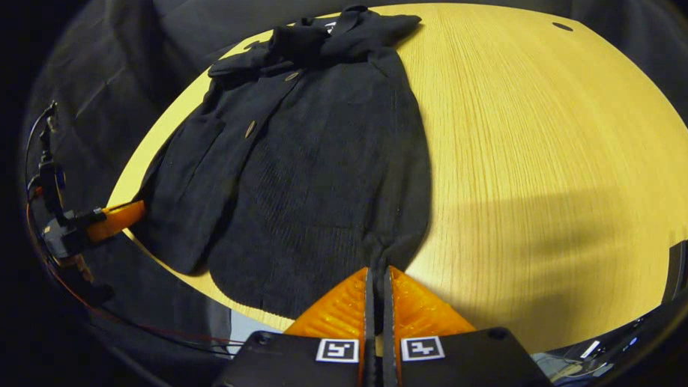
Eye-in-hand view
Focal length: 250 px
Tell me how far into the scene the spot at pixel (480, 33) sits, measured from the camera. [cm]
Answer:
30 centimetres.
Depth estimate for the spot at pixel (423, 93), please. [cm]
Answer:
23 centimetres.
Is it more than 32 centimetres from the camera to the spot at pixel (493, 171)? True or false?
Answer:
False.
